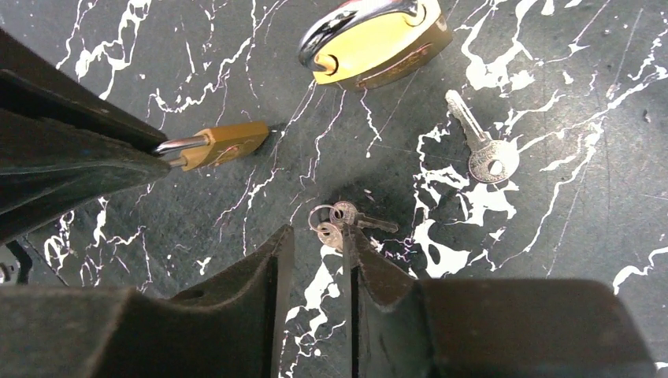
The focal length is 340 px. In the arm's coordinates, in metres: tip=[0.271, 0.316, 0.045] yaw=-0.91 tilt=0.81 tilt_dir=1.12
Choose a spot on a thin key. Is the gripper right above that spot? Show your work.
Thin key: at (330, 235)
Spot straight below the gripper: (341, 218)
Gap right in the picture ≈ -0.006 m
Gap up in the picture ≈ -0.009 m
Picture right, in the arm's axes = (cos(yaw), sin(yaw)) = (cos(-0.91), sin(-0.91)) = (0.614, -0.790)
Picture up, in the arm's axes = (-sin(yaw), cos(yaw)) = (0.790, 0.614)
Move = gap right * picture right + gap up * picture up = -0.006 * (0.614, -0.790) + (-0.009) * (0.790, 0.614) = (-0.011, -0.001) m
Target = tip + move = (0.271, 0.316) + (-0.011, -0.001) = (0.260, 0.315) m
Distance to move = sqrt((-0.011)^2 + (-0.001)^2) = 0.011 m
Lined up (within 0.02 m)? 0.011 < 0.02, so yes
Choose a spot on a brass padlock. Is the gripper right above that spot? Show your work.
Brass padlock: at (376, 38)
Spot straight below the gripper: (341, 218)
Gap right in the picture ≈ 0.031 m
Gap up in the picture ≈ 0.074 m
Picture right, in the arm's axes = (cos(yaw), sin(yaw)) = (cos(-0.91), sin(-0.91)) = (0.614, -0.790)
Picture up, in the arm's axes = (-sin(yaw), cos(yaw)) = (0.790, 0.614)
Move = gap right * picture right + gap up * picture up = 0.031 * (0.614, -0.790) + 0.074 * (0.790, 0.614) = (0.077, 0.021) m
Target = tip + move = (0.271, 0.316) + (0.077, 0.021) = (0.348, 0.337) m
Distance to move = sqrt(0.077^2 + 0.021^2) = 0.080 m
Lined up (within 0.02 m)? 0.080 >= 0.02, so no
